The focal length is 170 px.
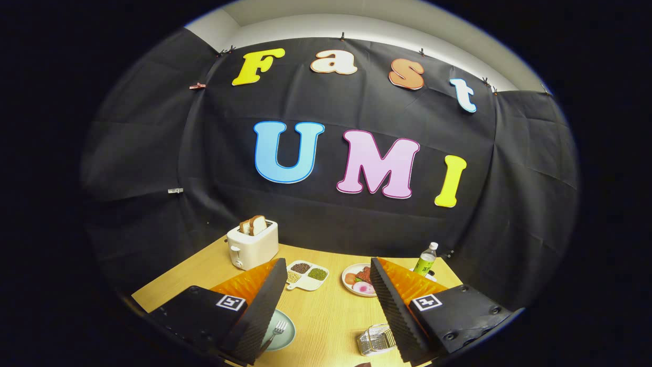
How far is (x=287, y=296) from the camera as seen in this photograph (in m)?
0.426

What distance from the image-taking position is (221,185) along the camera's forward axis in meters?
0.810

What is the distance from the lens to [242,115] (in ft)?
2.397

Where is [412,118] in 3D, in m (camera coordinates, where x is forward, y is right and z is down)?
(0.689, 0.399, -0.360)

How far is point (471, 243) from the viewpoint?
0.715m

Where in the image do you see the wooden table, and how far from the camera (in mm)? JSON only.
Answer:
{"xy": [328, 317], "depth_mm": 346}

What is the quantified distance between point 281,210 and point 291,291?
0.446 meters

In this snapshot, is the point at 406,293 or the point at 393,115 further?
the point at 393,115

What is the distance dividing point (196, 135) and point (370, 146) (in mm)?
962

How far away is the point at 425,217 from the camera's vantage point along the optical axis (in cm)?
76.2

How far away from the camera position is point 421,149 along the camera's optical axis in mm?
709

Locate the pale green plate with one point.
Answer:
(285, 338)

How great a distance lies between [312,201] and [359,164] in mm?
284

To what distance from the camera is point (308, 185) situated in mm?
776

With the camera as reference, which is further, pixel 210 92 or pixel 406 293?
pixel 210 92

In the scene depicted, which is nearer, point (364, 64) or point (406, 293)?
point (406, 293)

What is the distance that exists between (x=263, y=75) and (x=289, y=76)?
147 mm

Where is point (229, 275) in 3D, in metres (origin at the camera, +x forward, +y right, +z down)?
(0.475, -0.361, 0.378)

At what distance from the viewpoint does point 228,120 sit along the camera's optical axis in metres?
0.739
